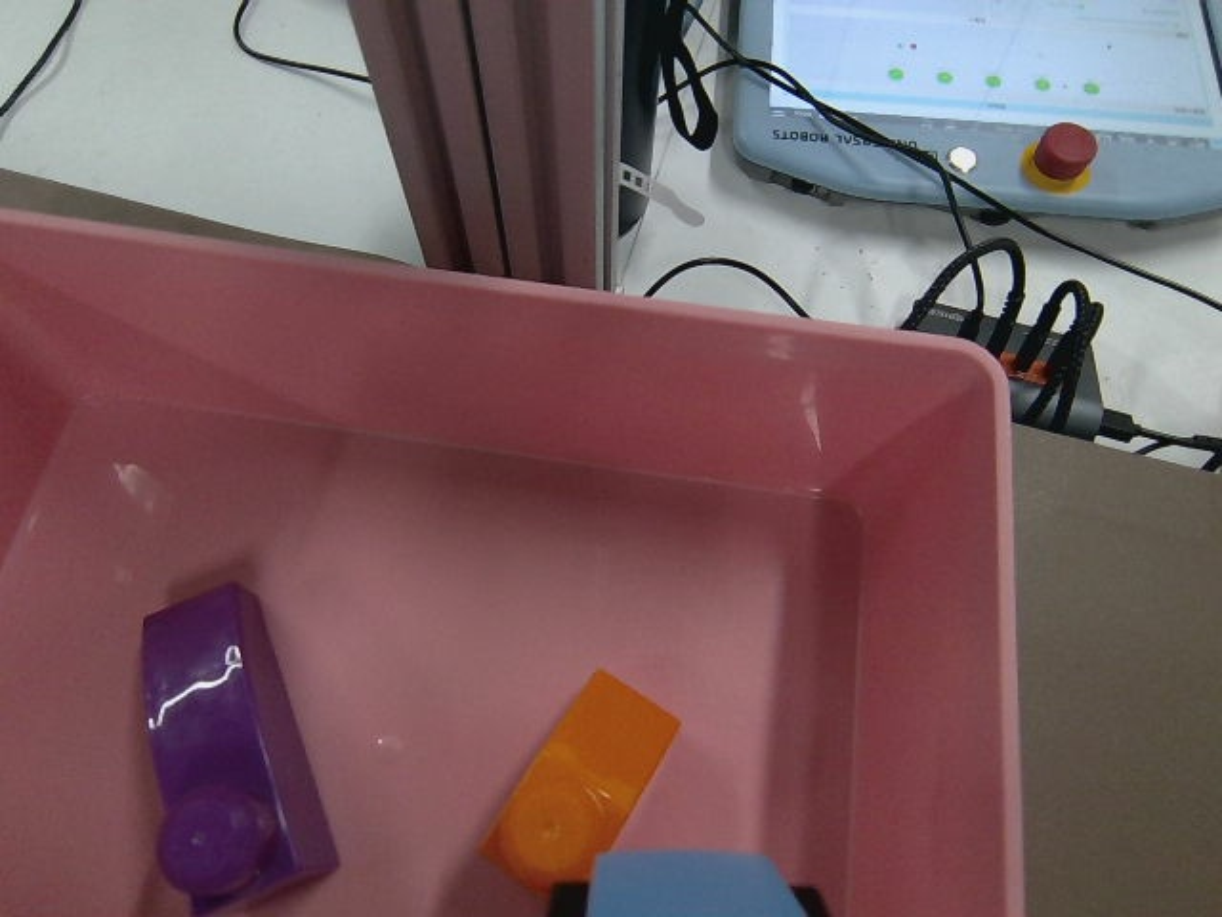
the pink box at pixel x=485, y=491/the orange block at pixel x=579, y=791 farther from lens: the pink box
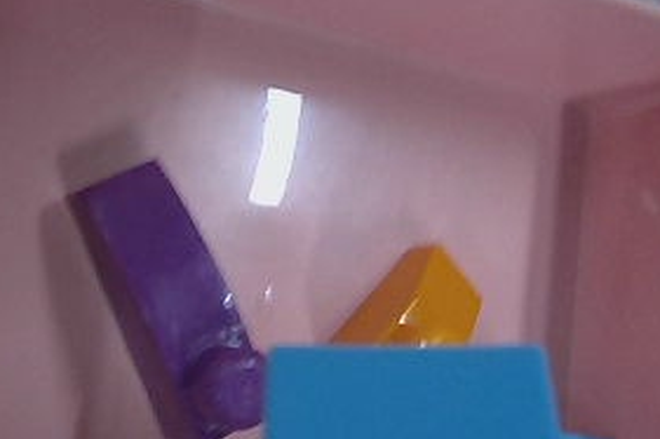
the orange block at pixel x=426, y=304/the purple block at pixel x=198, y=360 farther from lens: the orange block
